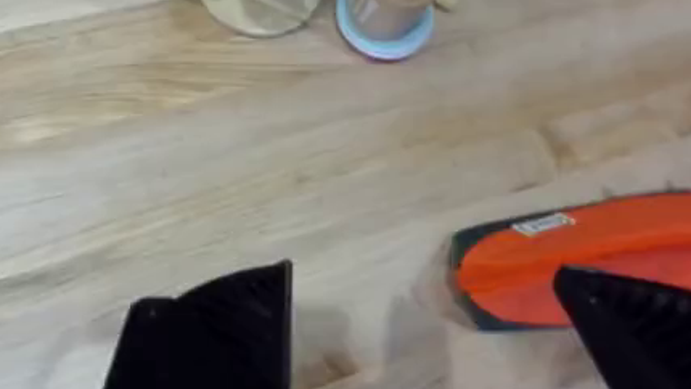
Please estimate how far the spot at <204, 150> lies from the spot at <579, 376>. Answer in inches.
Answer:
12.7 inches
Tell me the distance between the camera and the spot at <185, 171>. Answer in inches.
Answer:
16.6 inches
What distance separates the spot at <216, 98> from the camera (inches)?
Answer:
17.5 inches
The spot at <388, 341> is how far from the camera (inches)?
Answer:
16.4 inches
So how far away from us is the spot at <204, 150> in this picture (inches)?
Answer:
16.9 inches
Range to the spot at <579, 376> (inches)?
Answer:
17.3 inches
